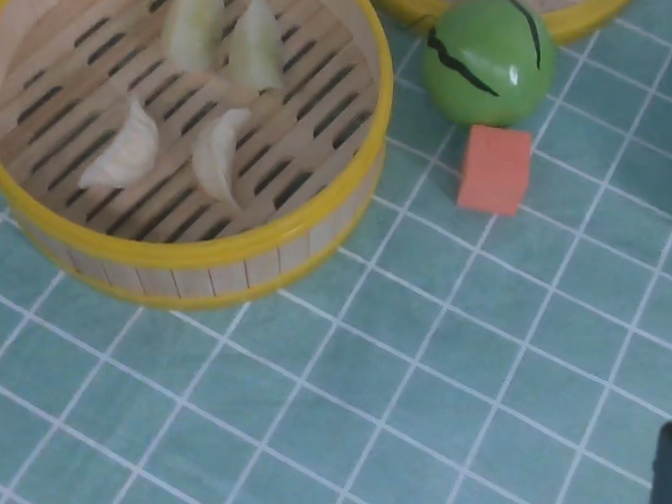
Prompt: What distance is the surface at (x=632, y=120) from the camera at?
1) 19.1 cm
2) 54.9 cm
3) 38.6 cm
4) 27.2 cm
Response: 2

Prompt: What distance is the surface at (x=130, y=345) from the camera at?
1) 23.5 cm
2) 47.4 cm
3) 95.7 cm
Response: 2

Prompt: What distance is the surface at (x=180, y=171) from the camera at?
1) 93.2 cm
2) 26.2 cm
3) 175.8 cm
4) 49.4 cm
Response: 4

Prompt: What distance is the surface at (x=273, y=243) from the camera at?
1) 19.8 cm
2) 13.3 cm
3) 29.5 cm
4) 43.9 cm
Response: 4

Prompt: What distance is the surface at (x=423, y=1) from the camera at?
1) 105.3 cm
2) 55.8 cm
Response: 2

